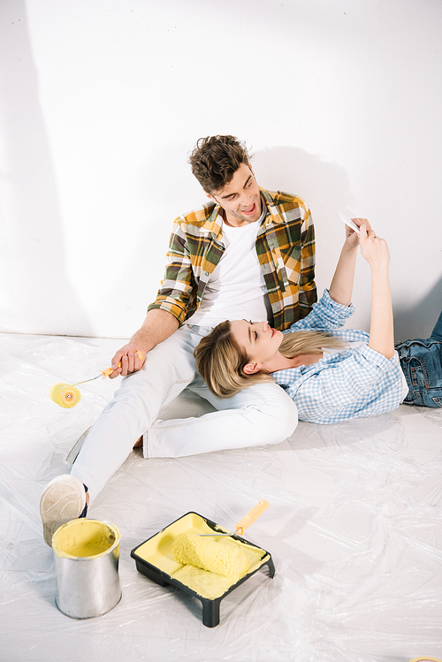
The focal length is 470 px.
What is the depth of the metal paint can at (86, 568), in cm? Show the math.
Endpoints: (85, 518), (85, 618)
True size: about 20.3 cm
Size in pixels = 618 - 518 = 100 px
Depth = focal length * true size / size in pixels = 470 * 20.3 / 100 = 95.4 cm
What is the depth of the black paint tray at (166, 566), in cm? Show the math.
Endpoints: (131, 550), (219, 622)
True size: about 25.3 cm
Size in pixels = sqrt((219 - 131)^2 + (622 - 550)^2) = 114 px
Depth = focal length * true size / size in pixels = 470 * 25.3 / 114 = 104.3 cm
